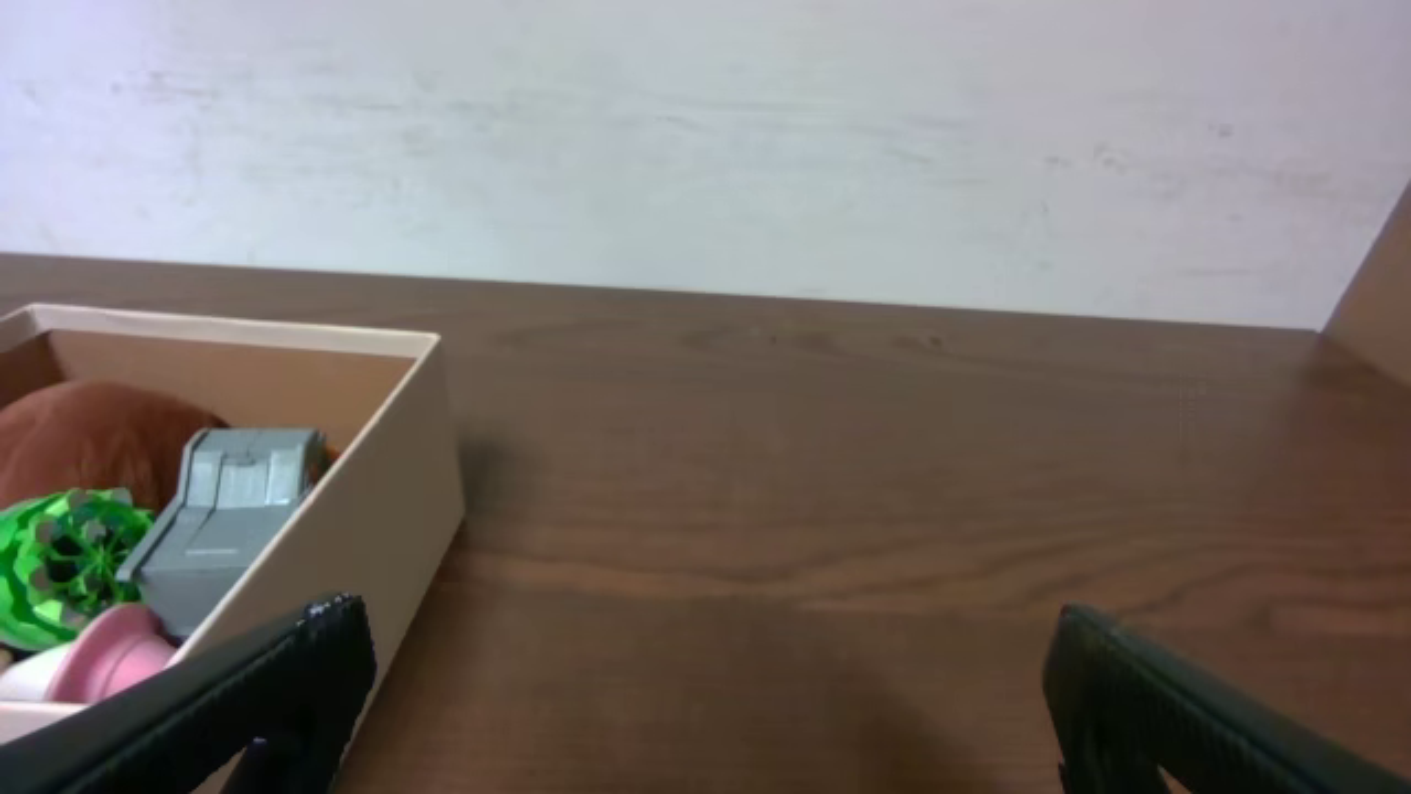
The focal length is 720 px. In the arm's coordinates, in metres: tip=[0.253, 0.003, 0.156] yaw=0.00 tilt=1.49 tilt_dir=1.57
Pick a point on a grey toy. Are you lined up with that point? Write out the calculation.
Grey toy: at (252, 470)
Where the gripper would land, going straight down: below the picture
Gap right in the picture ~ -0.170 m
Gap up in the picture ~ 0.153 m
Picture right, in the arm's axes = (cos(yaw), sin(yaw)) = (cos(0.00), sin(0.00)) = (1.000, 0.000)
Picture up, in the arm's axes = (-sin(yaw), cos(yaw)) = (0.000, 1.000)
Move = gap right * picture right + gap up * picture up = -0.170 * (1.000, 0.000) + 0.153 * (0.000, 1.000) = (-0.170, 0.153) m
Goal = tip + move = (0.253, 0.003) + (-0.170, 0.153) = (0.083, 0.156) m
Distance to move = sqrt((-0.170)**2 + 0.153**2) = 0.229 m
Lined up (within 0.02 m)? 0.229 >= 0.02, so no
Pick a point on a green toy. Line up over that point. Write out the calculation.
Green toy: at (71, 532)
Where the gripper would land, going straight down: below the picture
Gap right in the picture ~ -0.208 m
Gap up in the picture ~ 0.114 m
Picture right, in the arm's axes = (cos(yaw), sin(yaw)) = (cos(0.00), sin(0.00)) = (1.000, 0.000)
Picture up, in the arm's axes = (-sin(yaw), cos(yaw)) = (0.000, 1.000)
Move = gap right * picture right + gap up * picture up = -0.208 * (1.000, 0.000) + 0.114 * (0.000, 1.000) = (-0.208, 0.114) m
Goal = tip + move = (0.253, 0.003) + (-0.208, 0.114) = (0.045, 0.117) m
Distance to move = sqrt((-0.208)**2 + 0.114**2) = 0.237 m
Already lined up (within 0.02 m)? 0.237 >= 0.02, so no
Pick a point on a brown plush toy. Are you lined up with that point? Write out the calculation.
Brown plush toy: at (95, 433)
Where the gripper would land, going straight down: below the picture
Gap right in the picture ~ -0.232 m
Gap up in the picture ~ 0.161 m
Picture right, in the arm's axes = (cos(yaw), sin(yaw)) = (cos(0.00), sin(0.00)) = (1.000, 0.000)
Picture up, in the arm's axes = (-sin(yaw), cos(yaw)) = (0.000, 1.000)
Move = gap right * picture right + gap up * picture up = -0.232 * (1.000, 0.000) + 0.161 * (0.000, 1.000) = (-0.232, 0.161) m
Goal = tip + move = (0.253, 0.003) + (-0.232, 0.161) = (0.021, 0.164) m
Distance to move = sqrt((-0.232)**2 + 0.161**2) = 0.282 m
Lined up (within 0.02 m)? 0.282 >= 0.02, so no
